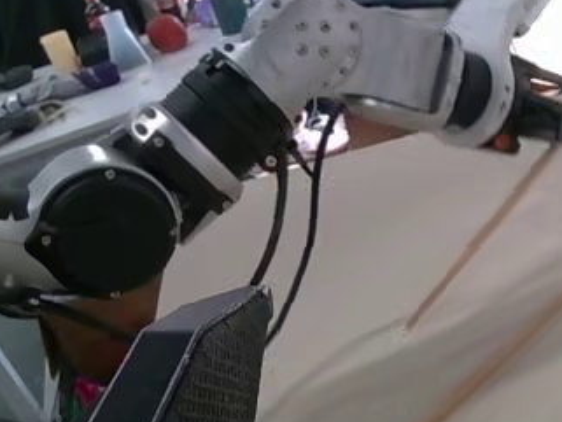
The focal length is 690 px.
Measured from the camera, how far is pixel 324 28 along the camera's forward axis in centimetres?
36.2

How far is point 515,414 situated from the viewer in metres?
0.367

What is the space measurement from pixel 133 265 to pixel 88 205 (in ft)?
0.116

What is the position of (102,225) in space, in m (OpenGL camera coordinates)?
(-0.081, -0.007, -0.332)

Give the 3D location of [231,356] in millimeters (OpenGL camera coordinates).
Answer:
(-6, -18, -85)

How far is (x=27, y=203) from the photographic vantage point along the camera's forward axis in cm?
34.4

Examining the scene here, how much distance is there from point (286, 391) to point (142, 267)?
155 millimetres

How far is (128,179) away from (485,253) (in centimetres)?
29.7

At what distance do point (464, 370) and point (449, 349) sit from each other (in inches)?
0.96

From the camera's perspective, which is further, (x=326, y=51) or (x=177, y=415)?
(x=326, y=51)

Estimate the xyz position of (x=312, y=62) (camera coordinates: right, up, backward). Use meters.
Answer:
(0.017, 0.075, -0.359)

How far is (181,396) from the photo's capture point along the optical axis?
6.9cm

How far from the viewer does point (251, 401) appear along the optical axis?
3.53 inches

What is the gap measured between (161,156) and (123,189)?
0.092ft

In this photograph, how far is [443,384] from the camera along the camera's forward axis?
406 mm

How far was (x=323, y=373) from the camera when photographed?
451mm

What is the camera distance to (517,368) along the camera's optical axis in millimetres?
398

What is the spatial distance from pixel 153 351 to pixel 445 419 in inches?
13.35

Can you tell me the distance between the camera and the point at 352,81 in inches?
14.56

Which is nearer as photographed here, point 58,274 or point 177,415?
point 177,415

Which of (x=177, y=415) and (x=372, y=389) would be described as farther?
(x=372, y=389)
